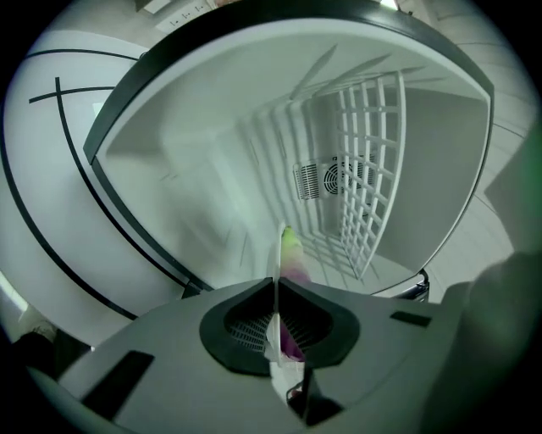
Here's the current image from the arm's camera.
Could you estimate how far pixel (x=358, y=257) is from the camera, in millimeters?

247 mm.

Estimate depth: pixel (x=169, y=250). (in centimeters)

11.8 cm.

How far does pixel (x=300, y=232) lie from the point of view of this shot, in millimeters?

397 mm.

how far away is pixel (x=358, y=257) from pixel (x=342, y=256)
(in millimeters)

70 mm.

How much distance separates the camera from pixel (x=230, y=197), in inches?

11.2 in.

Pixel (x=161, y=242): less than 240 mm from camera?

Yes.

